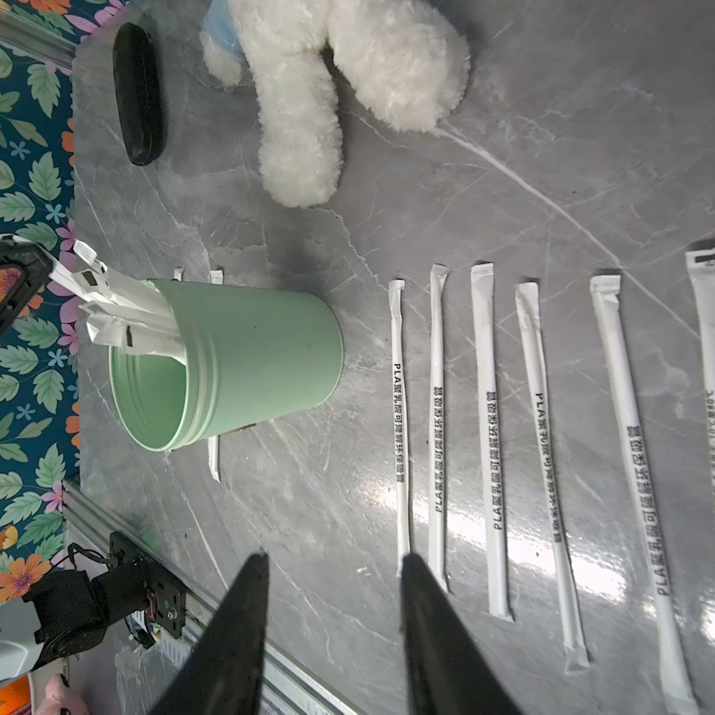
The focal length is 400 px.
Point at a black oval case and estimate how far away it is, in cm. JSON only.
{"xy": [137, 94], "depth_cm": 49.3}
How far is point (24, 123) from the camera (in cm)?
67.6
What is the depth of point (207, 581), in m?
0.507
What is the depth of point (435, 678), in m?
0.064
